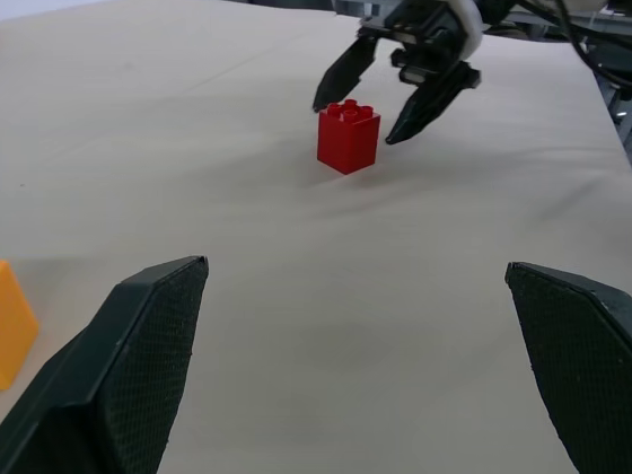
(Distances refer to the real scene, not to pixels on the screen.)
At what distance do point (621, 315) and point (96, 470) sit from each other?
81mm

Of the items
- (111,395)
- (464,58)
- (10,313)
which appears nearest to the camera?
(111,395)

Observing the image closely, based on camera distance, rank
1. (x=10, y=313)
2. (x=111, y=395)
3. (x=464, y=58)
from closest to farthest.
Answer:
(x=111, y=395), (x=10, y=313), (x=464, y=58)

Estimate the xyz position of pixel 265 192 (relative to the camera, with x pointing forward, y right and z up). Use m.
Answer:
(0.295, -0.033, 0.029)

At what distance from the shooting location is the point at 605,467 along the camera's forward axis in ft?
0.214

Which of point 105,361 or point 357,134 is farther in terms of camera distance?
point 357,134

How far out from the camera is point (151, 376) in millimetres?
70

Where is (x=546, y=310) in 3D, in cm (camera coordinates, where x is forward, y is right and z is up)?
(8.4, 4.5, -1.4)

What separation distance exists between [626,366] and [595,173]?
0.336m

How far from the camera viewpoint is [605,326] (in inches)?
2.63

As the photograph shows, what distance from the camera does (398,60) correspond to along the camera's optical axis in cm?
30.5

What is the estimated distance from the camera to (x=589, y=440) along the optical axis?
0.069m

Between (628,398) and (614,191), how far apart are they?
31.9cm

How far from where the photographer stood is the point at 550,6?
285 mm

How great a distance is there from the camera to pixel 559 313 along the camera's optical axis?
8.0 cm

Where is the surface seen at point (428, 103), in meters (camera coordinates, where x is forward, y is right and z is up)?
(0.302, 0.076, 0.091)

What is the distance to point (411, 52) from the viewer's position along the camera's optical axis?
11.58 inches

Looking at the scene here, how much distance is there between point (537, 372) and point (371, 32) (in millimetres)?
280

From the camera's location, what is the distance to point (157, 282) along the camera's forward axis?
0.077m

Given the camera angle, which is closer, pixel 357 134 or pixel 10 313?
pixel 10 313

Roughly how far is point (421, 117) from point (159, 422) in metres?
0.277

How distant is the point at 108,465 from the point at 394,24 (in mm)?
297
